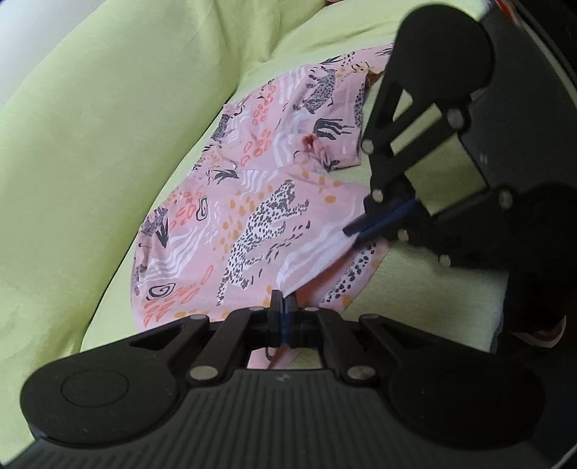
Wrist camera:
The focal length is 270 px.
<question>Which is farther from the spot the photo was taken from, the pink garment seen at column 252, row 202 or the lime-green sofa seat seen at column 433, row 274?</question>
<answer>The pink garment</answer>
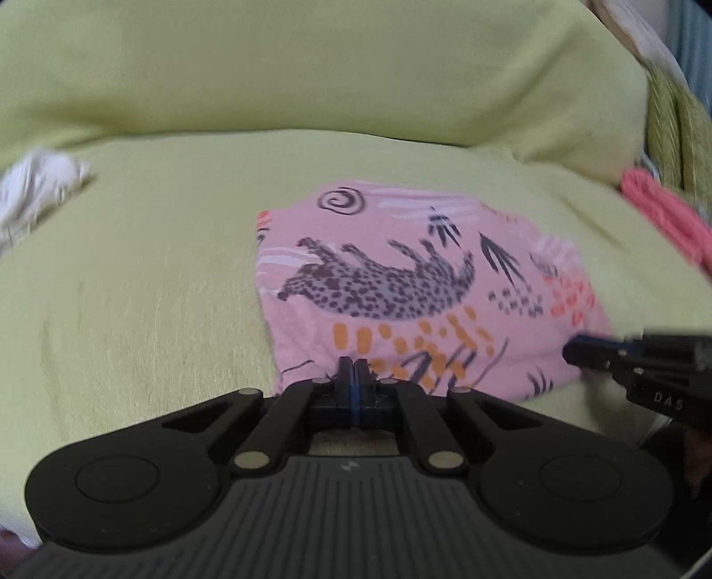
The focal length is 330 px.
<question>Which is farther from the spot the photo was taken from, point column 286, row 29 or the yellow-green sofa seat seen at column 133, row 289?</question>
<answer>Point column 286, row 29</answer>
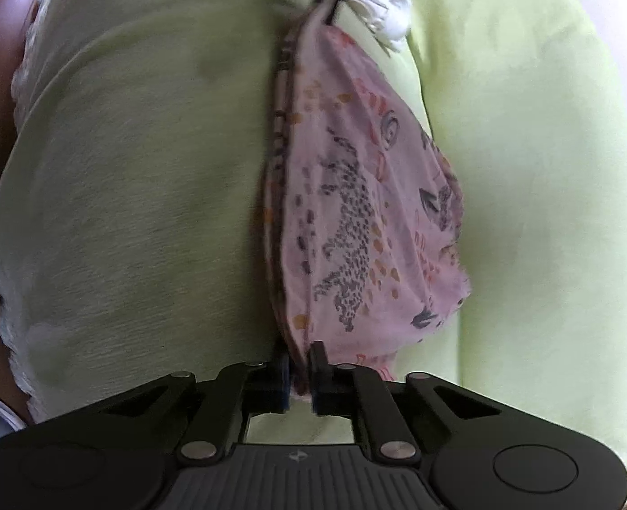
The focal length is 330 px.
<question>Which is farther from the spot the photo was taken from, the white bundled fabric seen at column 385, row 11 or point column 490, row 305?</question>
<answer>Point column 490, row 305</answer>
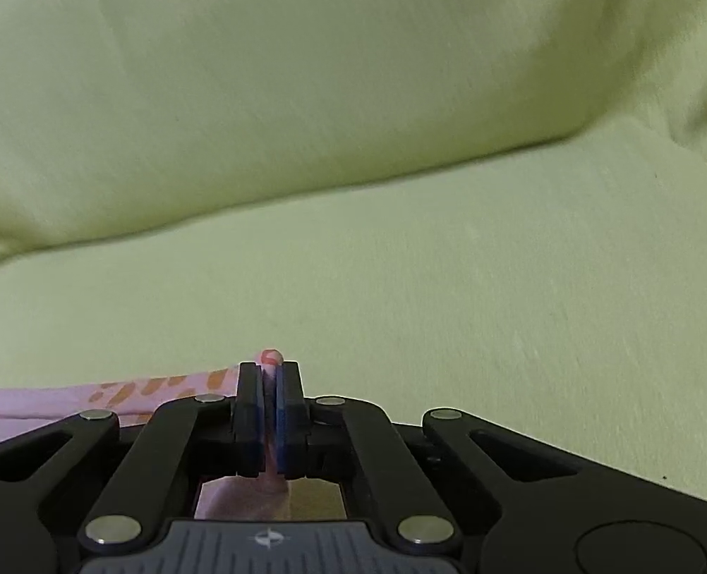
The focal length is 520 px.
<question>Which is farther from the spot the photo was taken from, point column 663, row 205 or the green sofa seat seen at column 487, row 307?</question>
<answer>Point column 663, row 205</answer>
